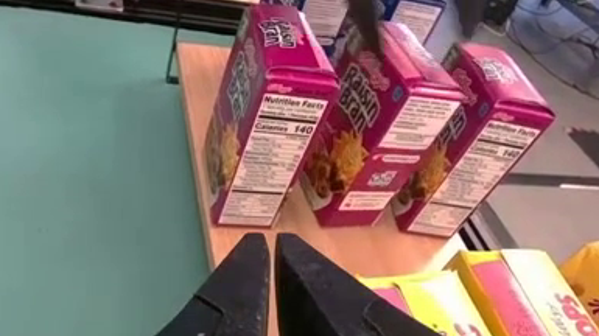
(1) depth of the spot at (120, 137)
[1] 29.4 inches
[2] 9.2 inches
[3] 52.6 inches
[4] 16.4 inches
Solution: [4]
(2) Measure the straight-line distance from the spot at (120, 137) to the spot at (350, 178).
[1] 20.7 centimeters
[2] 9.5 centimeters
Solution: [1]
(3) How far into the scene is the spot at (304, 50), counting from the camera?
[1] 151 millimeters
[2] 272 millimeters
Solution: [2]
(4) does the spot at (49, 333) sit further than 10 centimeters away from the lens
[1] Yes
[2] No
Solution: [1]
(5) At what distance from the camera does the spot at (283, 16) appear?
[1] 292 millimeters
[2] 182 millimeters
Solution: [1]
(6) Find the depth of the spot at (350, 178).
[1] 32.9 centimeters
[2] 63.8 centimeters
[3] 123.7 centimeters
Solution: [1]
